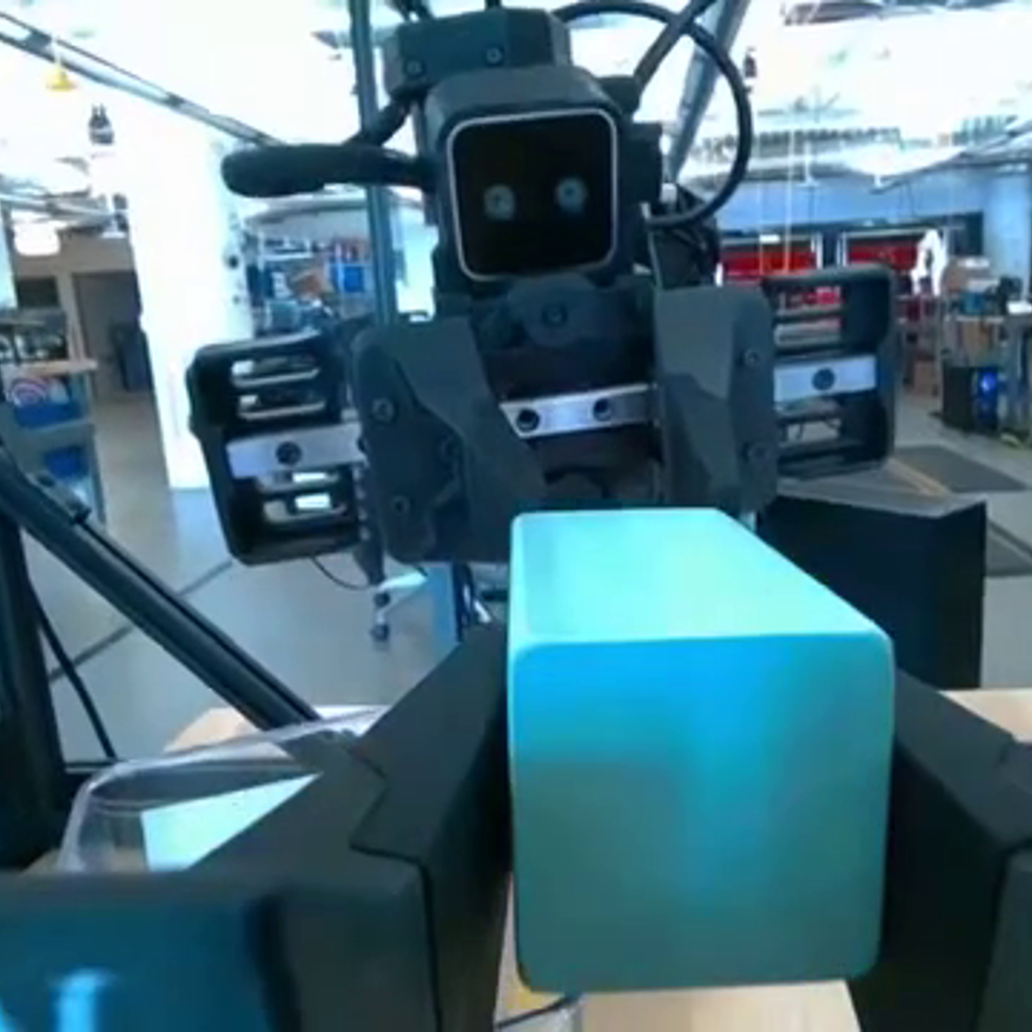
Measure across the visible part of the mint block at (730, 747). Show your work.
True size ≈ 3.1 cm
Edges: (508, 753), (892, 743)
Size in the image = √((892 - 508)² + (753 - 743)²) = 384 px
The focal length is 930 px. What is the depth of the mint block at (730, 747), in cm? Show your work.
Distance from the camera = focal length · true size / size in the image = 930 · 3.1 / 384 = 7.5 cm
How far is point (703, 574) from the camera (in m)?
0.09
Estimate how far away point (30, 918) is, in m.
0.03
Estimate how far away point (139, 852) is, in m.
0.41
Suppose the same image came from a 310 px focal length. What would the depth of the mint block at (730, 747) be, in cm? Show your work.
Distance from the camera = focal length · true size / size in the image = 310 · 3.1 / 384 = 2.5 cm
